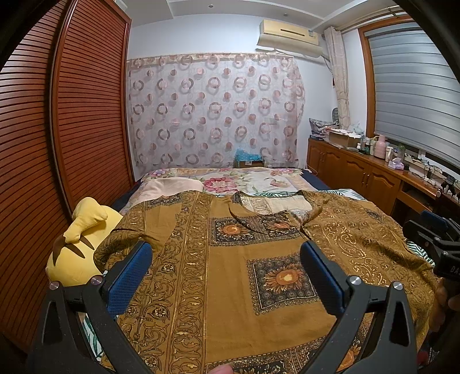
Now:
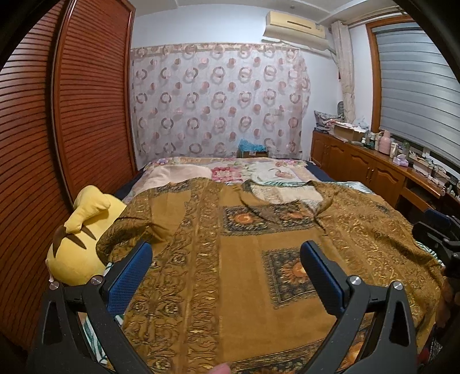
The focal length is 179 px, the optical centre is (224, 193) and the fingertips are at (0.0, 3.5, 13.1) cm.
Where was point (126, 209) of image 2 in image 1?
[121, 221]
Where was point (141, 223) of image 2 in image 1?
[134, 234]
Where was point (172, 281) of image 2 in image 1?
[162, 288]
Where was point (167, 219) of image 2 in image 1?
[159, 231]
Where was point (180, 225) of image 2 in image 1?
[170, 236]
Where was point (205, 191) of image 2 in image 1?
[196, 203]
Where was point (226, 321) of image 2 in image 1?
[209, 324]
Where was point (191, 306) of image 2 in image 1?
[178, 310]
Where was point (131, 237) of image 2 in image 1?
[125, 248]
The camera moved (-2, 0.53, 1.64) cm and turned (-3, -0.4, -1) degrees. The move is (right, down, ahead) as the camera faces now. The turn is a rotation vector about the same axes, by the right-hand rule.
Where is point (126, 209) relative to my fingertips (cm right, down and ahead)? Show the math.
Match in image 1: (121, 221)
Lens distortion: too large to triangulate
Estimated depth ~ 30.9 cm
Right of the camera ~ -19.1 cm
Down from the camera ~ 3.2 cm
Offset = (right, down, depth) - fingertips = (-19.1, 3.2, 30.9) - (0.0, 3.5, 13.1) = (-19.1, -0.3, 17.8) cm
Would closing now pinch that exact spot? no
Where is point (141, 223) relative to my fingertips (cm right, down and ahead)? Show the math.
Match in image 1: (134, 234)
Lens distortion: too large to triangulate
Estimated depth ~ 25.9 cm
Right of the camera ~ -13.2 cm
Down from the camera ~ 4.8 cm
Offset = (right, down, depth) - fingertips = (-13.2, 4.8, 25.9) - (0.0, 3.5, 13.1) = (-13.2, 1.3, 12.8) cm
Would closing now pinch that exact spot? no
